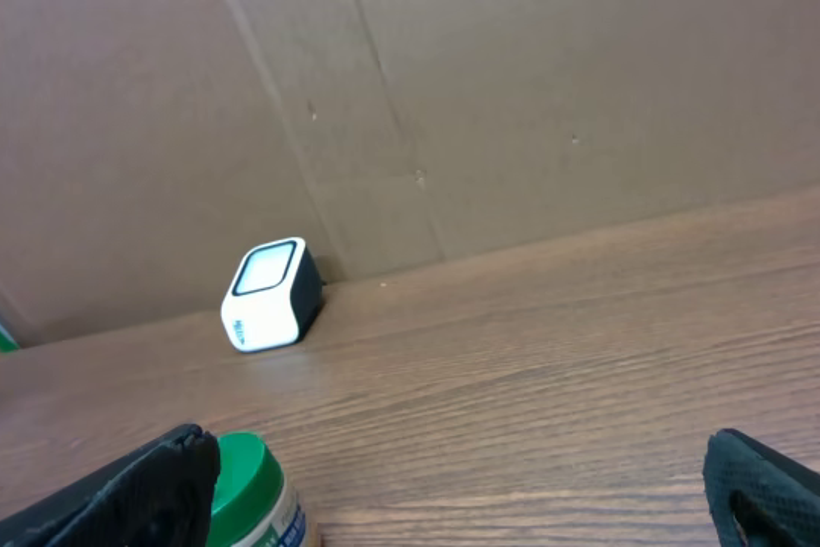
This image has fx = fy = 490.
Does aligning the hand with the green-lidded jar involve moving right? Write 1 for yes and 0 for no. 0
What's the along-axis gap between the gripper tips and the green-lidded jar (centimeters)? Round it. 11 cm.
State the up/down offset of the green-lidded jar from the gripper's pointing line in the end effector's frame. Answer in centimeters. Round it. Down 15 cm.
